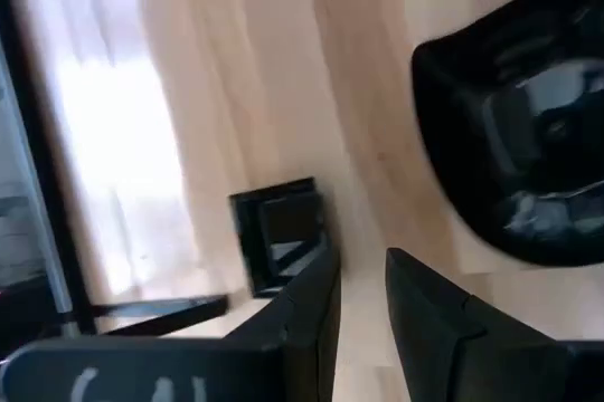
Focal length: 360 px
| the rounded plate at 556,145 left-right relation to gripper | Right |
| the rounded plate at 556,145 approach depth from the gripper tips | 23 millimetres |
